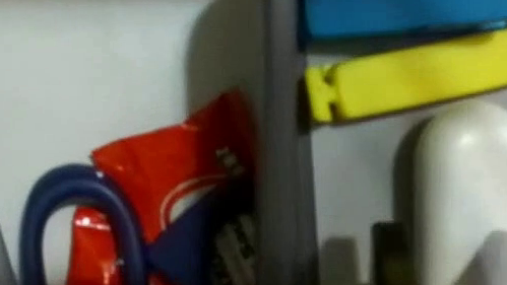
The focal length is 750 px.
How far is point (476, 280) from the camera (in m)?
0.184
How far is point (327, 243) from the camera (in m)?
0.194
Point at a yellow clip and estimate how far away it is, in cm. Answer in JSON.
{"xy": [426, 74], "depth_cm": 18.3}
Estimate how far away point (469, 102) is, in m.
0.191
